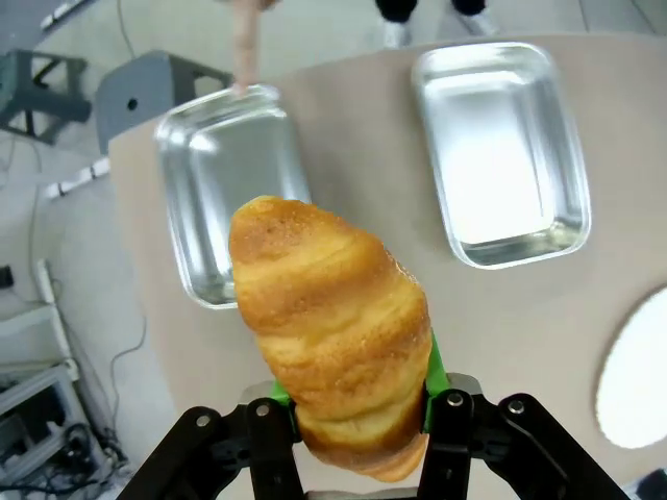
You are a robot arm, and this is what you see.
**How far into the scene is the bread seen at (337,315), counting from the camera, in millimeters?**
Around 102 mm.

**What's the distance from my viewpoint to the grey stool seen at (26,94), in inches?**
That's 36.9 in.

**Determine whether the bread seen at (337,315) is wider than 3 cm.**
yes

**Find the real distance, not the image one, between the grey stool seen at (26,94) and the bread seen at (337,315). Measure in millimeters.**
Roughly 1501 mm.

